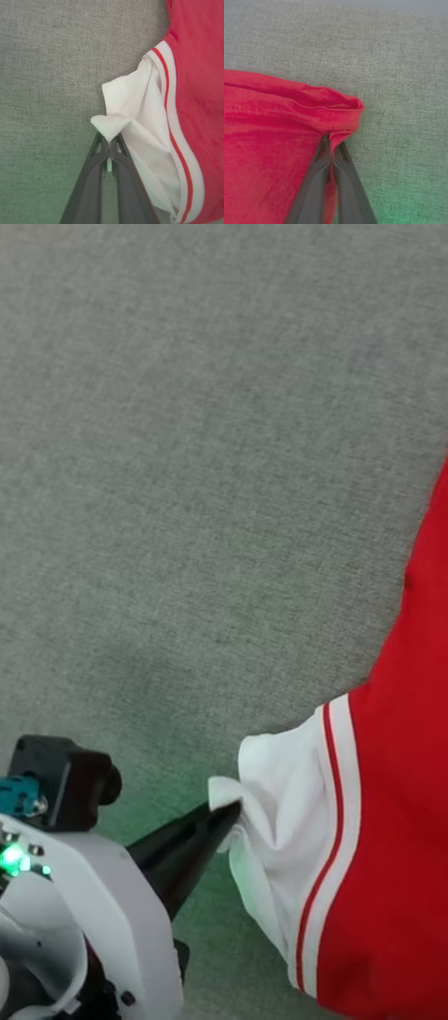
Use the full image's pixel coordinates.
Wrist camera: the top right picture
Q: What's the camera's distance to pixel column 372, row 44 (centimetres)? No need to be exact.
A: 13
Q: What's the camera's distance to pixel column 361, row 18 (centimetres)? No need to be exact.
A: 13
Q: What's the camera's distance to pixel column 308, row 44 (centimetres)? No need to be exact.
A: 14
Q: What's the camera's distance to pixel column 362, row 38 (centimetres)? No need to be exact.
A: 14
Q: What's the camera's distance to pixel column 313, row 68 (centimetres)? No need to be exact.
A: 13
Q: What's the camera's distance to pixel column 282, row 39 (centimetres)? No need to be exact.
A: 14
